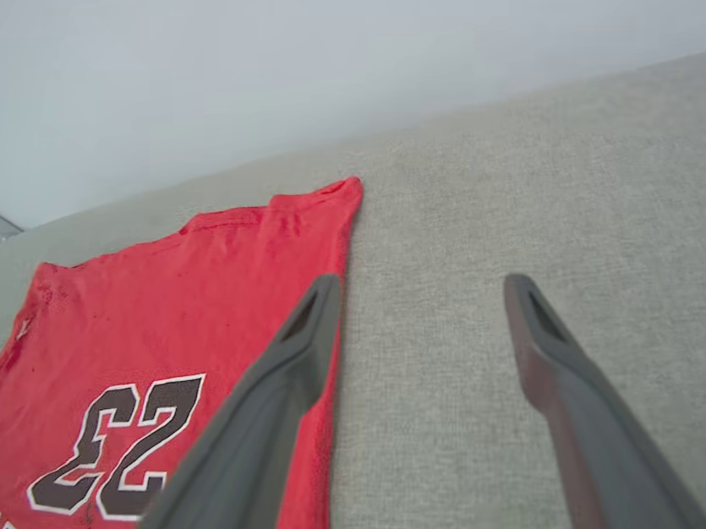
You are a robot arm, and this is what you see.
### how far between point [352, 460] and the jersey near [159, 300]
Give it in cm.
Approximately 22.3 centimetres.

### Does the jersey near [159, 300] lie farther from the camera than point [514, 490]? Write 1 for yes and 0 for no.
1

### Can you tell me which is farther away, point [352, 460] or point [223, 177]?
Point [223, 177] is further.

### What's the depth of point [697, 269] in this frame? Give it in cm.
It's about 18.4 centimetres away.

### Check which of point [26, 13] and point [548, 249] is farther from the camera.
It's point [26, 13].

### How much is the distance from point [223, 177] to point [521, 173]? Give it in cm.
About 32.3 centimetres, straight-line.

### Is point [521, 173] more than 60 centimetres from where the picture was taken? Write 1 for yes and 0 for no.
0

